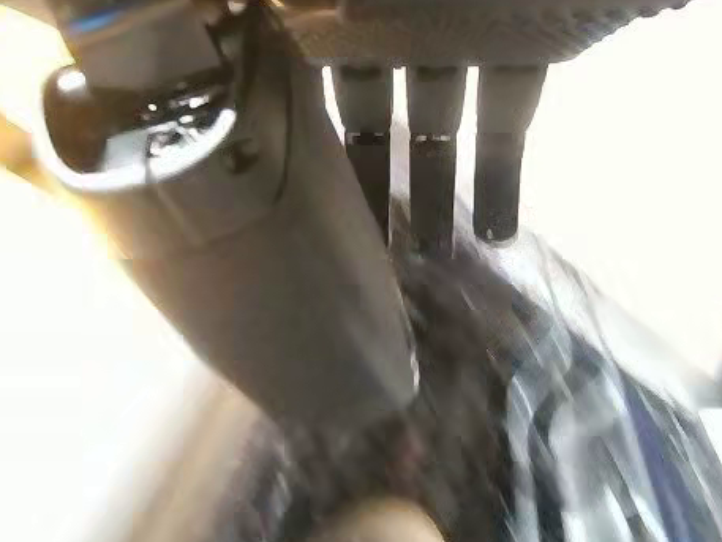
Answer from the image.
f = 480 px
How distant is the surface at (444,43) from the surface at (315,421)?
Options: 6.5 centimeters | 11.6 centimeters
Answer: 6.5 centimeters
What's the z-distance of the surface at (452,33) from the camera?
Options: 6.2 centimeters | 12.5 centimeters
Answer: 6.2 centimeters
Which one is less deep in the scene, the surface at (476,117) or the surface at (315,421)?
Options: the surface at (476,117) | the surface at (315,421)
Answer: the surface at (315,421)
